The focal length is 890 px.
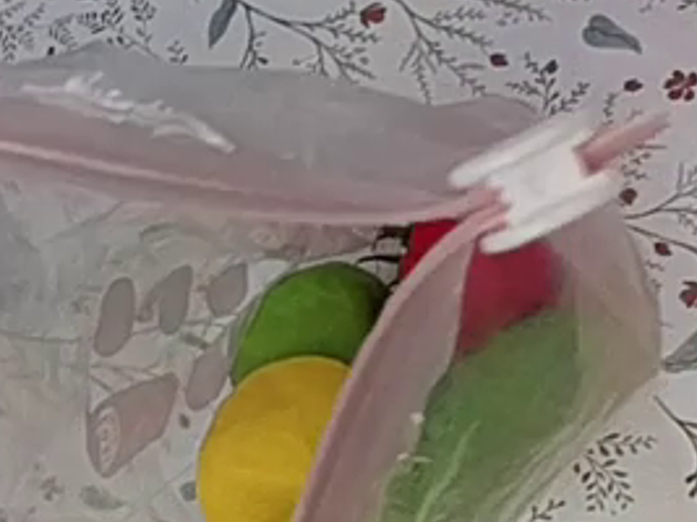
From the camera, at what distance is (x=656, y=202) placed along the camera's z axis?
14.91 inches

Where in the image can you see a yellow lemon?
(272, 460)

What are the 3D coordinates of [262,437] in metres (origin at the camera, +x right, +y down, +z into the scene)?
(-0.028, 0.058, 0.288)

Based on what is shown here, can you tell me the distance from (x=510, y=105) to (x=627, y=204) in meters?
0.078

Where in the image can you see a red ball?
(507,275)

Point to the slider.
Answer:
(533, 181)

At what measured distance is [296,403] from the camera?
0.962ft

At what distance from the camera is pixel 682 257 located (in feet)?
1.200

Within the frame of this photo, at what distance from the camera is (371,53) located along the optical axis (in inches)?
18.17

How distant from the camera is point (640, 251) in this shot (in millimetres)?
374

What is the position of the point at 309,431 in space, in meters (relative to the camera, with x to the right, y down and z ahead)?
(-0.012, 0.055, 0.285)

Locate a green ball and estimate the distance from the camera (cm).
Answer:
(311, 319), 33.7 cm

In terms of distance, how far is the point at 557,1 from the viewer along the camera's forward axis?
0.429m

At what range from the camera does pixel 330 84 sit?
1.527 feet

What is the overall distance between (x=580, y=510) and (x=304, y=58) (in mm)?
276

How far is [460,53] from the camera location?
0.441m
